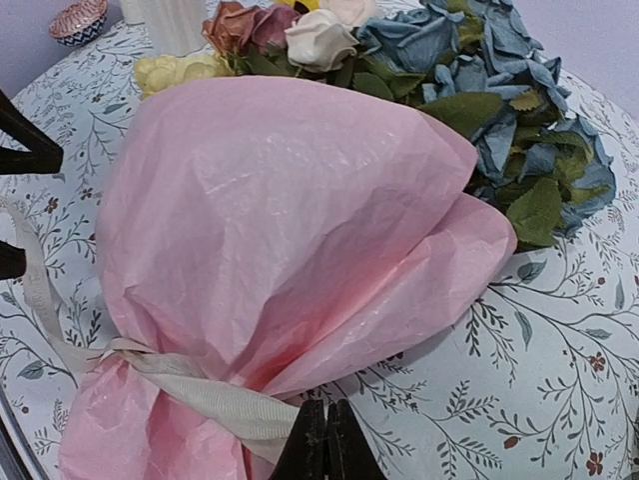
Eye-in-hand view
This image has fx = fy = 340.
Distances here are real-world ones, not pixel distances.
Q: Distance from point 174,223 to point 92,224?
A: 0.177 m
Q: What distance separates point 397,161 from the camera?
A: 0.138 m
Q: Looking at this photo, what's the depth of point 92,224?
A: 0.245 m
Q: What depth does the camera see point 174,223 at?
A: 0.131 m
